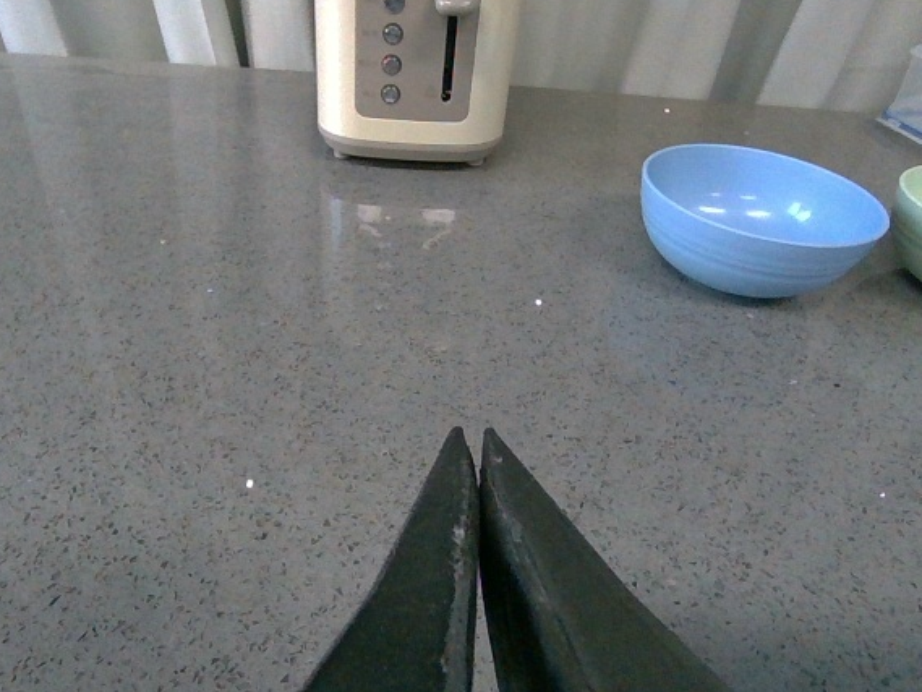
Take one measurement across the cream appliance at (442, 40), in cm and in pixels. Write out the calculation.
Actual span ~ 14.2 cm
Opposite edges: (316, 40), (514, 40)
Span in the image = 514 - 316 = 198 px
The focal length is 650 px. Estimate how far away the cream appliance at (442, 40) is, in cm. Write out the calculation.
Distance from the camera = focal length * actual span / span in the image = 650 * 14.2 / 198 = 46.6 cm
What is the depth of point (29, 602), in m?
0.212
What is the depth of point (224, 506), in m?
0.245
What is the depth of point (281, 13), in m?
0.702
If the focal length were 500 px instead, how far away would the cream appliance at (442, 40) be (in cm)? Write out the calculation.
Distance from the camera = focal length * actual span / span in the image = 500 * 14.2 / 198 = 35.9 cm
